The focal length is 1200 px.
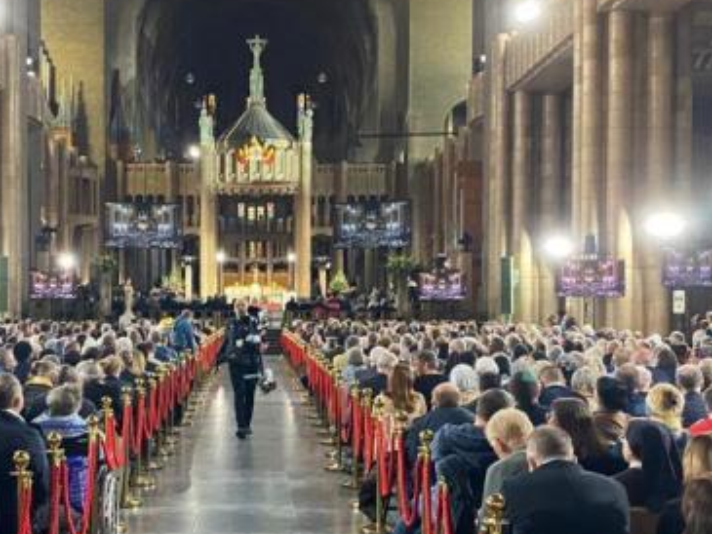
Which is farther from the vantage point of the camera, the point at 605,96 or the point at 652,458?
the point at 605,96

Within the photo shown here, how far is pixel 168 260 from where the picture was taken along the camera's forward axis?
5644 centimetres

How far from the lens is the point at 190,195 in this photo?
5104 cm

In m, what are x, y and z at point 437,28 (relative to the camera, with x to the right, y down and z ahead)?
(3.26, -9.58, 48.53)

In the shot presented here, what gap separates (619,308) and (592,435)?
59.9 ft

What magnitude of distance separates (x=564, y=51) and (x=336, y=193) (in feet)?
79.8

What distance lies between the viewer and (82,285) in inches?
1632

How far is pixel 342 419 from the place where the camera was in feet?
50.6

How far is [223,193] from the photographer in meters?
50.7

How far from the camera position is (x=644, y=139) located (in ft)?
84.0

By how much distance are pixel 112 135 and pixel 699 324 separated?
31900 millimetres

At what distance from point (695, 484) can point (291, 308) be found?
38303 mm

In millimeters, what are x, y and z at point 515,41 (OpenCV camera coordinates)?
(4351, -6170, 33324)

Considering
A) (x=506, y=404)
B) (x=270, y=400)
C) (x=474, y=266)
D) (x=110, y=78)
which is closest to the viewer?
(x=506, y=404)

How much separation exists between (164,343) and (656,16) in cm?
1267

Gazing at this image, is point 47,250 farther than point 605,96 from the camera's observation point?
Yes

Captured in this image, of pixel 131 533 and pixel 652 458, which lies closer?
pixel 652 458

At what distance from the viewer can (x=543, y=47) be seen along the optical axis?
98.5 ft

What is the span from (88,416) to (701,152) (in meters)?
31.2

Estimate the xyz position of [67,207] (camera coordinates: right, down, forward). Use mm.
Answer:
(-10156, -2093, 41587)

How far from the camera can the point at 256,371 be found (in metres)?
16.7

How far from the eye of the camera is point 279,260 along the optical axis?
51.4 metres

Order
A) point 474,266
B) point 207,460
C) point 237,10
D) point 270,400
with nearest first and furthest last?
point 207,460 < point 270,400 < point 474,266 < point 237,10
